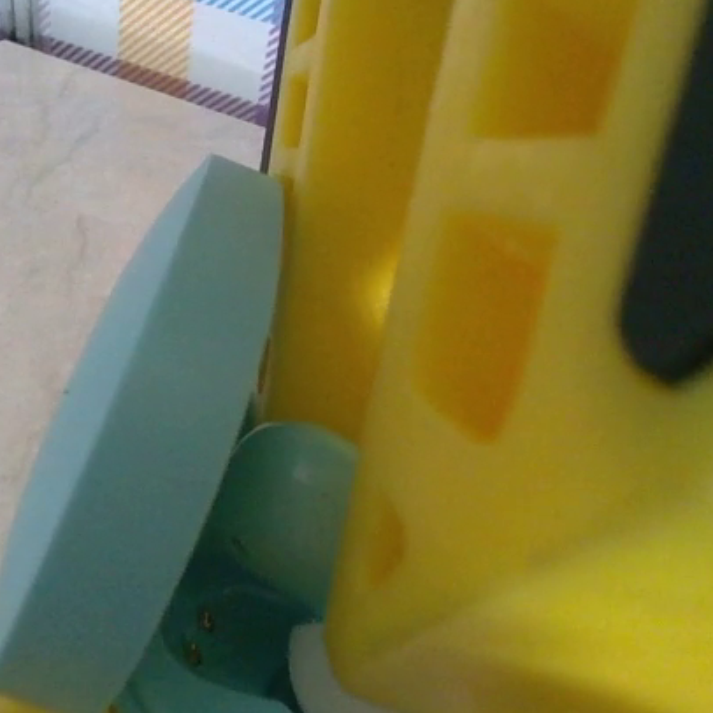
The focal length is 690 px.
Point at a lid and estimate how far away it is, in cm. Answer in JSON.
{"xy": [127, 473], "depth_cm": 4.7}
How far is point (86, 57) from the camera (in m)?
0.813
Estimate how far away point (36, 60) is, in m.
0.725
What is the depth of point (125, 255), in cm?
51.1
